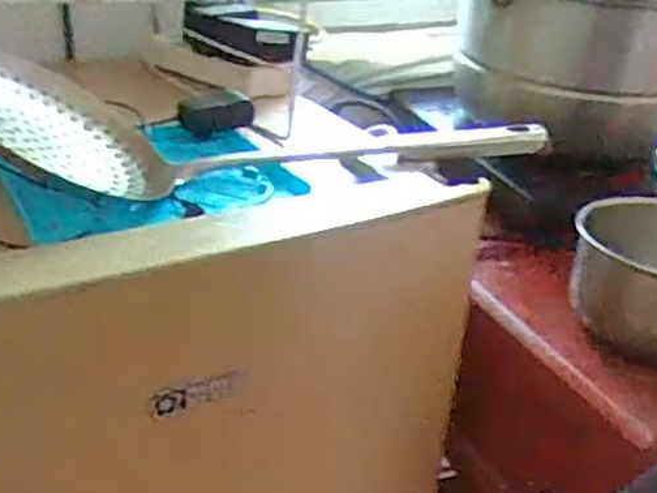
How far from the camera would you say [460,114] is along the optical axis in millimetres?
946

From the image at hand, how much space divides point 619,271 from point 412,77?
506 mm

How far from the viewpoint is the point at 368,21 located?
1.086m

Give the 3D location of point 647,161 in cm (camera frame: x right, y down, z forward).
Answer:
(33.7, -9.0, 86.9)

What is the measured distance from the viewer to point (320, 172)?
1.837 feet

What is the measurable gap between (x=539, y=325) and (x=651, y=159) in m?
0.286

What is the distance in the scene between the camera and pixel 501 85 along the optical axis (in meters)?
0.881

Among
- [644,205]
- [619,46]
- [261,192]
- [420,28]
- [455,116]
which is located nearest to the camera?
[261,192]

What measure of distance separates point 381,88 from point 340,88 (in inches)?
2.25

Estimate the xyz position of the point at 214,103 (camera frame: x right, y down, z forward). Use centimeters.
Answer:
(-8.8, -11.1, 62.2)

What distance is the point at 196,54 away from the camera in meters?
0.768

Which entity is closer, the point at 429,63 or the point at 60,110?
the point at 60,110

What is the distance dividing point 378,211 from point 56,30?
48.2cm

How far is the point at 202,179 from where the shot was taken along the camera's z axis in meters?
0.554

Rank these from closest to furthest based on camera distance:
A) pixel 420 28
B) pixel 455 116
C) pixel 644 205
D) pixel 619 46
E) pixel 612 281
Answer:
pixel 612 281 → pixel 644 205 → pixel 619 46 → pixel 455 116 → pixel 420 28

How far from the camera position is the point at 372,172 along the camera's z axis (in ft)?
1.947

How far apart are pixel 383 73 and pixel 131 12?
356 mm

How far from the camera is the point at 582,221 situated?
67.0cm

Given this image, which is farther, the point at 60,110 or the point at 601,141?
the point at 601,141

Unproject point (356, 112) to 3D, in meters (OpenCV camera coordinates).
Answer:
(0.031, -0.146, 0.886)

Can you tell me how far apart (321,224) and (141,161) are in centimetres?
15.4

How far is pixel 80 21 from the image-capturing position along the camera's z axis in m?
0.804

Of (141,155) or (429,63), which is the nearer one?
(141,155)
